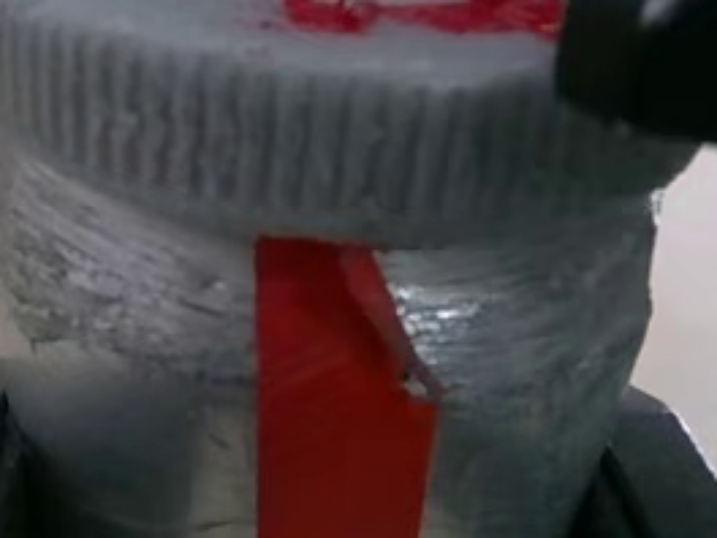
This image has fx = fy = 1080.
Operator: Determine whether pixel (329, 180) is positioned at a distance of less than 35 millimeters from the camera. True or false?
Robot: false
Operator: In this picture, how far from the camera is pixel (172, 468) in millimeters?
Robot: 62
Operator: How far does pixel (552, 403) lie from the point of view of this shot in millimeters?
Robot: 64
